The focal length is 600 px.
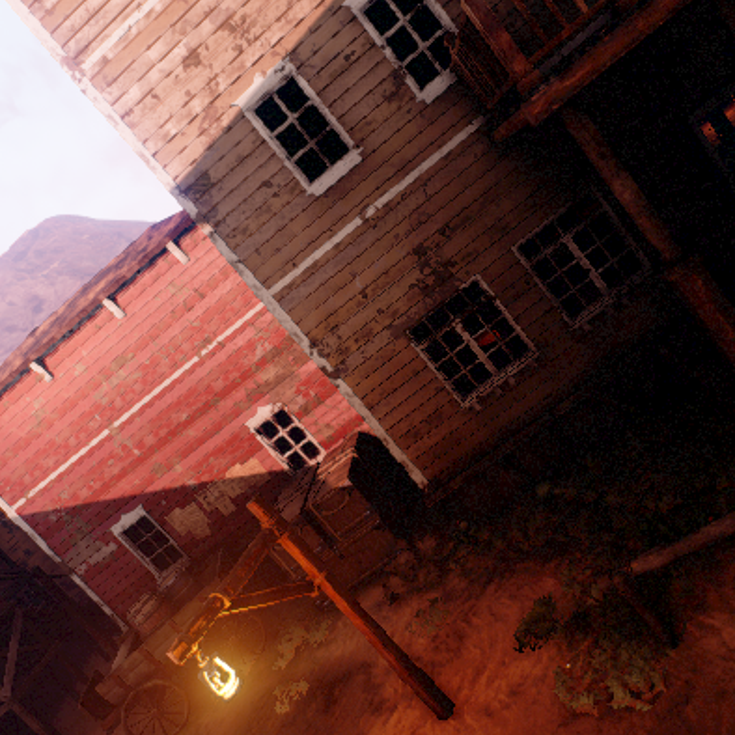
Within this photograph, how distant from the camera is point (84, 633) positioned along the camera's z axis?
17660mm

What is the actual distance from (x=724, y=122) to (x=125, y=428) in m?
15.6

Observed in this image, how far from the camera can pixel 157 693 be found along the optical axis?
37.8 feet

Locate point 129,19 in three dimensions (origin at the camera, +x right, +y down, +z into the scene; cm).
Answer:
(-322, -475, 791)

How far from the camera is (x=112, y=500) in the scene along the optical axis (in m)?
13.6

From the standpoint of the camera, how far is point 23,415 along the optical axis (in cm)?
1314

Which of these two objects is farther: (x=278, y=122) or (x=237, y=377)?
(x=278, y=122)

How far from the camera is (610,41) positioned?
15.2ft

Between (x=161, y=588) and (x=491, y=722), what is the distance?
7759mm

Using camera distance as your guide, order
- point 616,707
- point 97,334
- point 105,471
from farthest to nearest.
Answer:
point 105,471
point 97,334
point 616,707

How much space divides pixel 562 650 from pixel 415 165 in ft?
20.5

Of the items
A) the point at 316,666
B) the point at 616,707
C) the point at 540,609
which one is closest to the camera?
the point at 616,707

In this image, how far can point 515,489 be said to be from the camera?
9585mm

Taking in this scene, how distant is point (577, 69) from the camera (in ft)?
15.5

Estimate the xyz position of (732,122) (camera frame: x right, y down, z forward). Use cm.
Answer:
(971, -654, 1489)

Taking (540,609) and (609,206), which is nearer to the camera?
(540,609)

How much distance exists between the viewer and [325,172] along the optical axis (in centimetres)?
829

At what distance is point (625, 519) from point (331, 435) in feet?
21.4

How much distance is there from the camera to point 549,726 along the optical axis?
6.08 m

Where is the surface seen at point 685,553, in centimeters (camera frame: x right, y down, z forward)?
(287, 165, 539)

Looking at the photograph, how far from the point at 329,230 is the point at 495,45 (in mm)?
4121

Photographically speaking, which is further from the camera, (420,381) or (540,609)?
(420,381)

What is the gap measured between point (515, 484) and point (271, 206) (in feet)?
18.7
